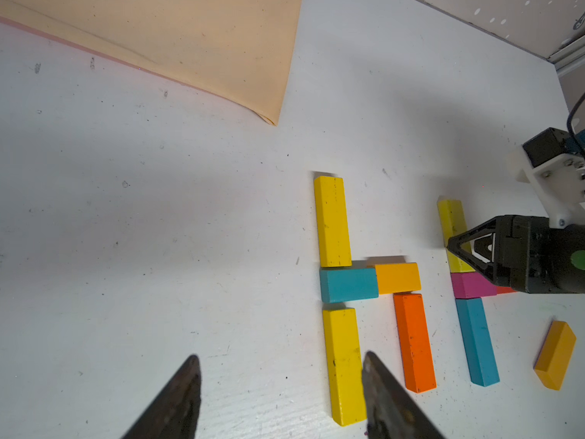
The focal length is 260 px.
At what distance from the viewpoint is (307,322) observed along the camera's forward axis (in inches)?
9.93

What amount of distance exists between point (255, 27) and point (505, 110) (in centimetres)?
48.2

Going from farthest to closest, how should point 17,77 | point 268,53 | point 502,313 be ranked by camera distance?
point 502,313, point 268,53, point 17,77

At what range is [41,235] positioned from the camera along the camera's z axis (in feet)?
0.601

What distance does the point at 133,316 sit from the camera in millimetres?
196

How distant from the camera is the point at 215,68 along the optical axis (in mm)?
259

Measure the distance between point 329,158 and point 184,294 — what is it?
0.678ft

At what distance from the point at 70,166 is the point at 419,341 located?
36.3 centimetres

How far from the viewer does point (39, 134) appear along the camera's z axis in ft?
0.642

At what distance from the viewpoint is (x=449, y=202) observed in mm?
353

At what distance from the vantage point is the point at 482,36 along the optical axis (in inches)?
20.90

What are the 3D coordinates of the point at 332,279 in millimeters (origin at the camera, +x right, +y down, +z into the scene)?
(39, 55, 256)

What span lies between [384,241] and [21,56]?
0.383 meters

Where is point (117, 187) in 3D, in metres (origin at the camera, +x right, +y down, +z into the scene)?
(-0.148, -0.025, 0.210)

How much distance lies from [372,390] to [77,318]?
20.7 centimetres

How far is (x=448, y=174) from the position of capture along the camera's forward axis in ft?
1.277

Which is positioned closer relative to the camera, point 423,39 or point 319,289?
point 319,289

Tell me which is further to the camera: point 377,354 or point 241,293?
point 377,354

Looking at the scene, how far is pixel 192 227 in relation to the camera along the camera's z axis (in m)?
0.228

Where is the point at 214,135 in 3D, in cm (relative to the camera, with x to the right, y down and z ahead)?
(-7.9, -7.9, 25.5)

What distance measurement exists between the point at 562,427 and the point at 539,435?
0.053 m

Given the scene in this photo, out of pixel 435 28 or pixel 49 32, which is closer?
pixel 49 32

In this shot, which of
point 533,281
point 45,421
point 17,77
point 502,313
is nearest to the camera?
point 45,421
